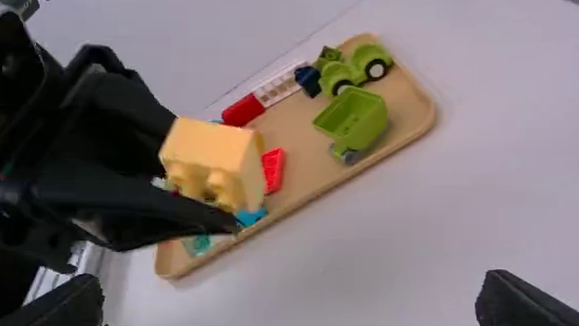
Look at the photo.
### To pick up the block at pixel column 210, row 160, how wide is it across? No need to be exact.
45 mm

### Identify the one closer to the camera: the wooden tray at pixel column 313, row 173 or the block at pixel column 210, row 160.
The block

